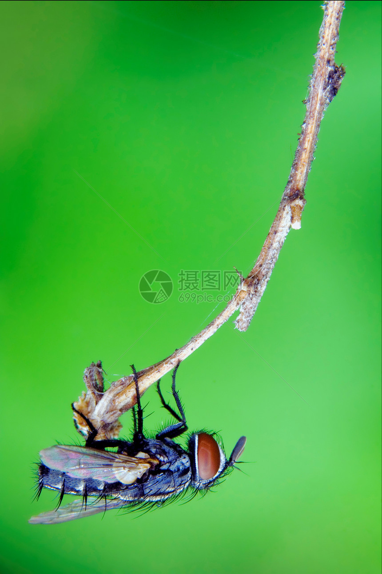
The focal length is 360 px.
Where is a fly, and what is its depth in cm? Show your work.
Position in the image: (132, 467)
Edge pixels: (37, 488), (244, 442)
Apparent size = √((244 - 37)² + (488 - 442)²) = 212 px
Real size ≈ 1.0 cm
Depth = focal length · real size / apparent size = 360 · 1.0 / 212 = 1.7 cm
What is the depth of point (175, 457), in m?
0.017
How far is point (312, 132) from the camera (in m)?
0.015
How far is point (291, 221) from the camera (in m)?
0.015
